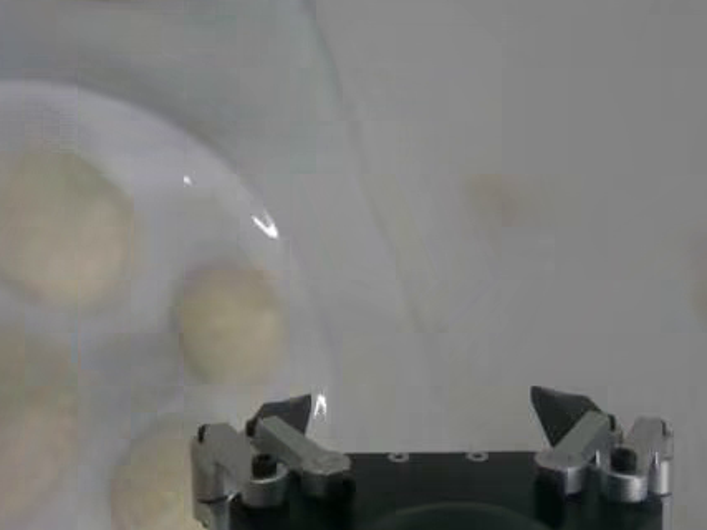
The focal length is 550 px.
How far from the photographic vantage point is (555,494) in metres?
0.147

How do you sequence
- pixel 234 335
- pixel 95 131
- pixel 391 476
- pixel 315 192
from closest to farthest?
pixel 391 476, pixel 95 131, pixel 234 335, pixel 315 192

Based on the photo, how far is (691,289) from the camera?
47.7 centimetres

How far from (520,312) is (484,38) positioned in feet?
0.925

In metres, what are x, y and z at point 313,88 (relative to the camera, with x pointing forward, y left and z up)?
(0.629, 0.043, 0.199)

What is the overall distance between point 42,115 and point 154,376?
16.5 centimetres

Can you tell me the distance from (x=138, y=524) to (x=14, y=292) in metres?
0.139

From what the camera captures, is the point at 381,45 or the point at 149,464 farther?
the point at 381,45

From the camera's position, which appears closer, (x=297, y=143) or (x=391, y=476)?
(x=391, y=476)

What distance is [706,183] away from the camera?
461 millimetres

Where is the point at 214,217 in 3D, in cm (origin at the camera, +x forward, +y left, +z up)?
(42.3, 10.3, 3.5)

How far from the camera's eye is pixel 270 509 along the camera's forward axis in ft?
0.476

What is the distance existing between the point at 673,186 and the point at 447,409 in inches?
13.10

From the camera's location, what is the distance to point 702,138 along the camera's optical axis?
1.504ft

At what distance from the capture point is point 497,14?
538 millimetres

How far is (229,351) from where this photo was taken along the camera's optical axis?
0.396 metres

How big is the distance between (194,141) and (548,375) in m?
0.406

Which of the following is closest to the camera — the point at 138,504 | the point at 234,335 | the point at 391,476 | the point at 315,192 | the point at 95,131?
the point at 391,476

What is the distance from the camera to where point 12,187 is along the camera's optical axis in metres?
0.311

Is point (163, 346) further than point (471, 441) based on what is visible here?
No

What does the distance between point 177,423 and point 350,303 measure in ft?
0.763

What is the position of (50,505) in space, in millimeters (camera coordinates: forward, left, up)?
(275, 145, -116)

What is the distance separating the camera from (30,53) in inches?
14.22
